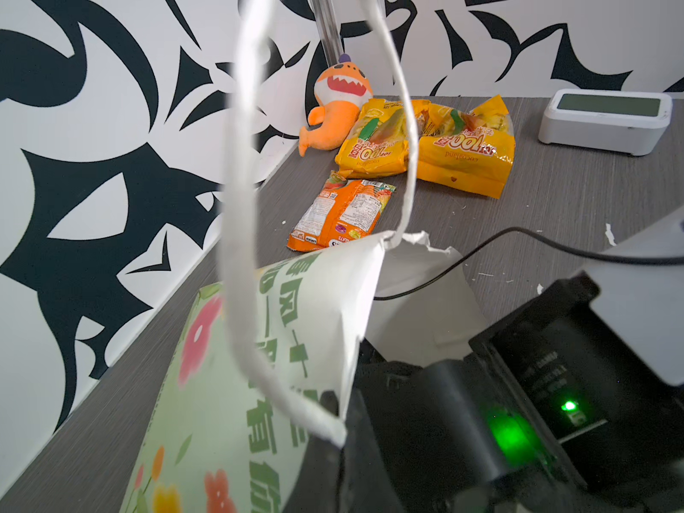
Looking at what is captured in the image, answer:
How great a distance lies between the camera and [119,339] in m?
0.463

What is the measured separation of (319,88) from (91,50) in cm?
37.3

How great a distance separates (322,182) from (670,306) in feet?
1.627

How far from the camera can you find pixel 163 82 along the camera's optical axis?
42.9 cm

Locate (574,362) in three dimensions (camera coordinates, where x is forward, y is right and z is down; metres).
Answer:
(0.125, 0.099, 0.042)

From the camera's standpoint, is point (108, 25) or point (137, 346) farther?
point (137, 346)

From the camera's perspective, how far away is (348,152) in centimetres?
49.7

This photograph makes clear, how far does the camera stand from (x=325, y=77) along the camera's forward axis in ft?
1.909

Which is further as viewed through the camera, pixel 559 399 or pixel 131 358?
pixel 131 358

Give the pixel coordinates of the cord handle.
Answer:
[237, 186]

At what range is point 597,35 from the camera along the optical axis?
0.471m

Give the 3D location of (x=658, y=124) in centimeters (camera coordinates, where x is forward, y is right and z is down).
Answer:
(36.1, 40.1, -15.7)

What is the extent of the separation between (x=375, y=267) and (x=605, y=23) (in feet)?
2.119

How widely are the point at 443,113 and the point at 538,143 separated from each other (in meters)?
0.160

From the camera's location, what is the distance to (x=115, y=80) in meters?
0.379

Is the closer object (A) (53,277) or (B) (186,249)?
(A) (53,277)

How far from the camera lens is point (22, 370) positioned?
1.230 ft

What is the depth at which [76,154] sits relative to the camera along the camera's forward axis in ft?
1.199
